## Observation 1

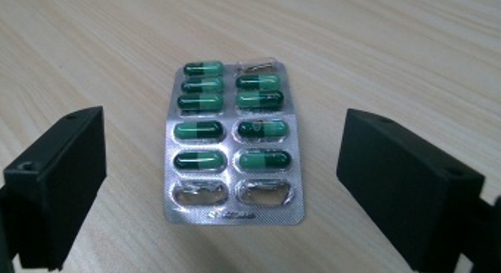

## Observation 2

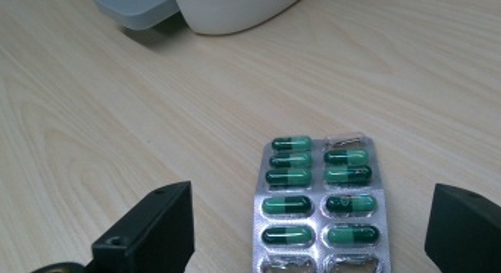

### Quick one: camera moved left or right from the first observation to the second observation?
left

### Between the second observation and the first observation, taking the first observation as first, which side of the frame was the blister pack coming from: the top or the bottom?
the top

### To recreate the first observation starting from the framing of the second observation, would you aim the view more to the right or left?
right

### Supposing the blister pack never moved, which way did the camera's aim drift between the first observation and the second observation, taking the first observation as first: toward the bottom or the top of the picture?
the top

